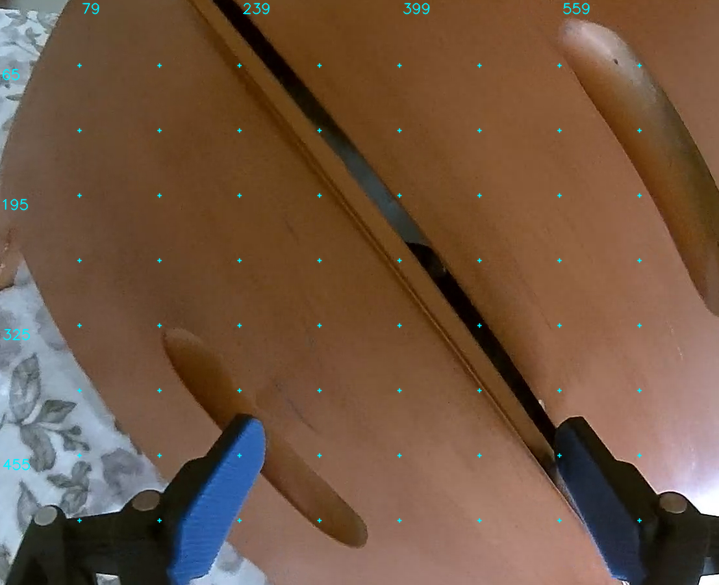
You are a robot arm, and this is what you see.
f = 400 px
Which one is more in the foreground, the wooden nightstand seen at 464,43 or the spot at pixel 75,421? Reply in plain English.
Should be the wooden nightstand seen at 464,43.
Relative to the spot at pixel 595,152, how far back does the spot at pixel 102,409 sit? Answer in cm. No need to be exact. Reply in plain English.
Depth difference is 12 centimeters.
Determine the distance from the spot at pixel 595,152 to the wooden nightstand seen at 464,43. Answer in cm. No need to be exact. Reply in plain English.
approx 5 centimeters
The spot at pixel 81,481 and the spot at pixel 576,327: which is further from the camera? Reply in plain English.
That would be the spot at pixel 81,481.
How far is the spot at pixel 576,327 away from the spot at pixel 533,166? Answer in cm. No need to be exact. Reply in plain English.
Just about 5 centimeters.
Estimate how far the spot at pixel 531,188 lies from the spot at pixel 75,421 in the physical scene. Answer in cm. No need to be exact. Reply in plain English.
Just about 26 centimeters.
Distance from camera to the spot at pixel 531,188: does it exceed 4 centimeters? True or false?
True.
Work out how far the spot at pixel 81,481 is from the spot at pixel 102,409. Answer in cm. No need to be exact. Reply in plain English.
Roughly 5 centimeters.
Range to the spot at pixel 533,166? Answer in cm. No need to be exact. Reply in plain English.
The camera is 10 centimeters from the spot at pixel 533,166.
